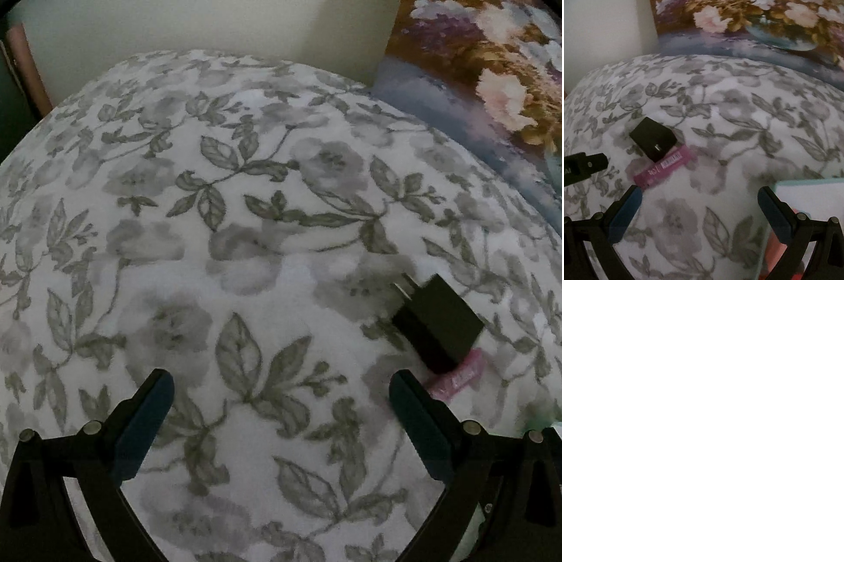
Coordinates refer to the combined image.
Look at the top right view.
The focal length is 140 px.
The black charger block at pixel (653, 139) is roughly 4 cm across.
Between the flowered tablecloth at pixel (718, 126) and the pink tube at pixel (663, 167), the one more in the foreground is the pink tube.
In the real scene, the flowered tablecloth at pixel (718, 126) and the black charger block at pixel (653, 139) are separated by 9 cm, point to point.
